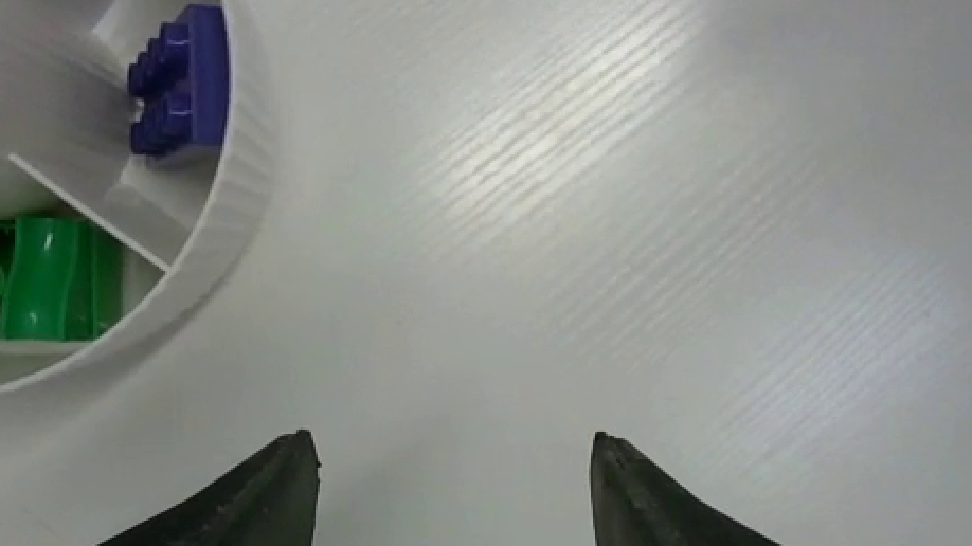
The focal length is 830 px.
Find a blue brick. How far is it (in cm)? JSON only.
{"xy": [181, 83], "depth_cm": 20.1}
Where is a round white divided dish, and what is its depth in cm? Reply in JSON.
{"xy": [206, 246], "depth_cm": 20.2}
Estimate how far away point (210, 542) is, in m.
0.10
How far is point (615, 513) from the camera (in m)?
0.12
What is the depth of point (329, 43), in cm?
27.4
